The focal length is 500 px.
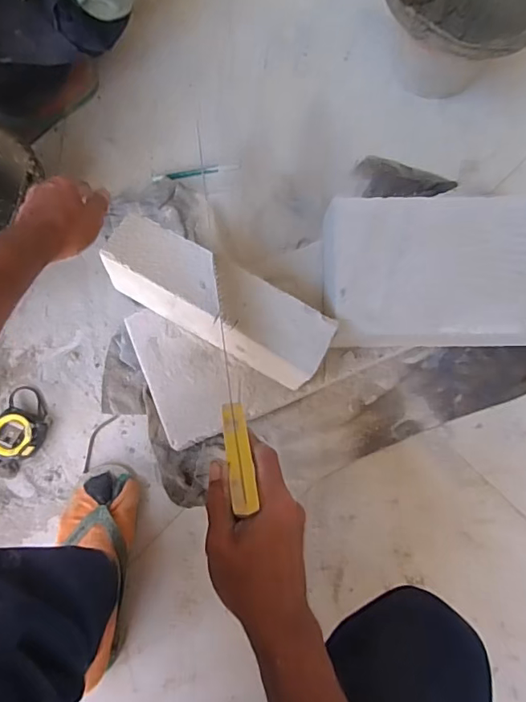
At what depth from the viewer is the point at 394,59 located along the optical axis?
889mm

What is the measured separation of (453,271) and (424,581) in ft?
1.389

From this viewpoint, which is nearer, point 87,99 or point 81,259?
point 81,259

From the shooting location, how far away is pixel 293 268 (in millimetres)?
752

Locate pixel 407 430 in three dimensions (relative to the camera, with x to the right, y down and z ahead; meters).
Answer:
(0.213, 0.116, 0.750)

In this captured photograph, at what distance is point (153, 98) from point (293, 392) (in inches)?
23.29

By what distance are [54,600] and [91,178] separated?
0.646 metres

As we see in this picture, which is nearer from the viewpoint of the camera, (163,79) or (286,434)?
(286,434)

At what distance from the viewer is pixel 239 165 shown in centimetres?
82.7

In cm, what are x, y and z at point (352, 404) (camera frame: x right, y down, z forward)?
(13.3, 7.9, 75.5)

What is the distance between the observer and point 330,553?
28.20 inches

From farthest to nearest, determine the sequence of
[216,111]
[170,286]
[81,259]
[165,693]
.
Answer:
[216,111] → [81,259] → [165,693] → [170,286]

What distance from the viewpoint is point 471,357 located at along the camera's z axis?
30.73 inches

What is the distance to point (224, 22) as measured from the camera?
901 millimetres

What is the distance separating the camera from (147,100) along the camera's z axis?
85.7 cm

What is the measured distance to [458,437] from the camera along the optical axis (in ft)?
2.479

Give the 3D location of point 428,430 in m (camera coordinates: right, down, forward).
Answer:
(0.244, 0.116, 0.751)

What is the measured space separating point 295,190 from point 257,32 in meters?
0.355

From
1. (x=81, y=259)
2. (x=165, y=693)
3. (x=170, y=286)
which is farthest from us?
(x=81, y=259)

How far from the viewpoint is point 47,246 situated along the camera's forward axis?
16.76 inches

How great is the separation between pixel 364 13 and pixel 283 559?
3.208 feet

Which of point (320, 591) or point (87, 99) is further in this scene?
point (87, 99)

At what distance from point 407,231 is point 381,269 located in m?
0.063
